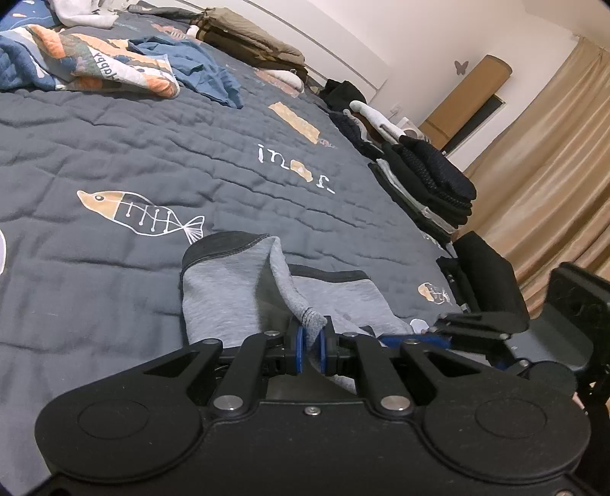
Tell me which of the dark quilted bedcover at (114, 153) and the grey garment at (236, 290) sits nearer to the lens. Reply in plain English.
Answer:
In this photo, of the dark quilted bedcover at (114, 153) and the grey garment at (236, 290), the one closer to the camera is the grey garment.
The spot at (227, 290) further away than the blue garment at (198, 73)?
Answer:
Nope
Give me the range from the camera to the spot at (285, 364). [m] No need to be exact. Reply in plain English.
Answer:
The distance from the camera to the spot at (285, 364) is 0.10 m.
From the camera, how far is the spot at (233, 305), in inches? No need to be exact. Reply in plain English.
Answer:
From the viewpoint of this photo, the spot at (233, 305) is 6 in away.
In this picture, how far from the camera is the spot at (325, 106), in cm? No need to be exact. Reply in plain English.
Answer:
From the lens, the spot at (325, 106) is about 148 cm away.
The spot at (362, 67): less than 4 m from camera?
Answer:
Yep
